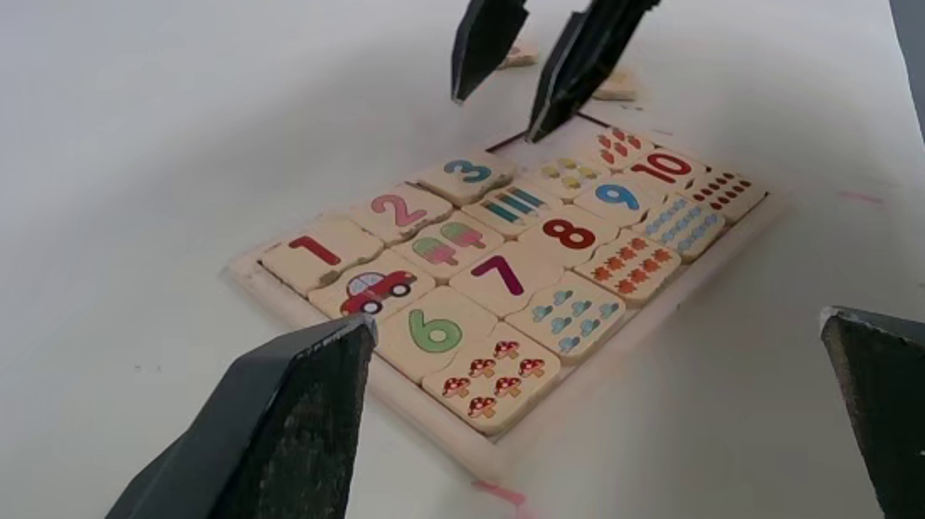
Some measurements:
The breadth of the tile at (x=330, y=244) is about 4 cm.
